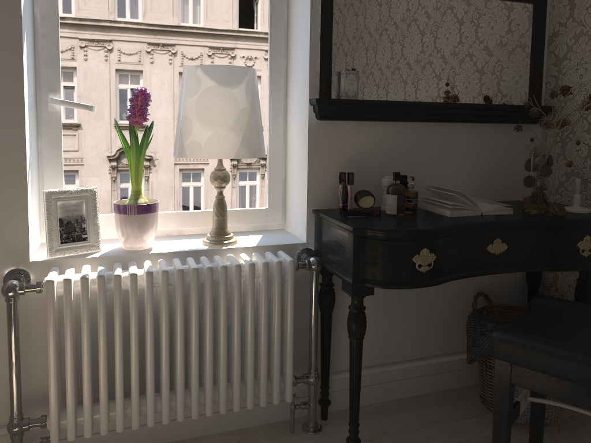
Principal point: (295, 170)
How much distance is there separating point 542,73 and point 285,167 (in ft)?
3.93

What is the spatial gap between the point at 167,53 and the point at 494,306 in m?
1.75

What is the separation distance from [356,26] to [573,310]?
1.22 metres

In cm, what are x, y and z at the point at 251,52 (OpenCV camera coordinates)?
(-18, -48, 207)

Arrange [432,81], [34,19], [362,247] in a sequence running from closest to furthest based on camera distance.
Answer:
[362,247] → [34,19] → [432,81]

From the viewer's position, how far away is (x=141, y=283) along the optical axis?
1.64 meters

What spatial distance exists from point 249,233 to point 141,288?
56 cm

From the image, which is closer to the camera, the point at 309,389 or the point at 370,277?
the point at 370,277

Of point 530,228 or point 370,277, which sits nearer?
point 370,277

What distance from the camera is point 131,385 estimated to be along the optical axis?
1621 millimetres

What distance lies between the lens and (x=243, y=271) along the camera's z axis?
1749mm

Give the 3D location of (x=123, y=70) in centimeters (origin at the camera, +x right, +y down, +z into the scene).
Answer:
(-65, -38, 192)

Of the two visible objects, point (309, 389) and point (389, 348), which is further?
point (389, 348)

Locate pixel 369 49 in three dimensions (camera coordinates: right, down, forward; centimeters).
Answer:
(29, -47, 196)

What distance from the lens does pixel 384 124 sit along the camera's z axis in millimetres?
2020

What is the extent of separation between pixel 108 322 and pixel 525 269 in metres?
1.47

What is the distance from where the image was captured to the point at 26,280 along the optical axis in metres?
1.63

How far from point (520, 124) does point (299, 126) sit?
1005mm

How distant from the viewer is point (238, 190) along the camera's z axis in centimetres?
211

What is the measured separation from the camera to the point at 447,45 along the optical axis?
208 cm

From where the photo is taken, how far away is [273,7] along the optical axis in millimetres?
2075

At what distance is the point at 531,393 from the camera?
1.62m

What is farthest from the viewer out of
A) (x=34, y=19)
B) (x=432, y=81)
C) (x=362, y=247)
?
(x=432, y=81)
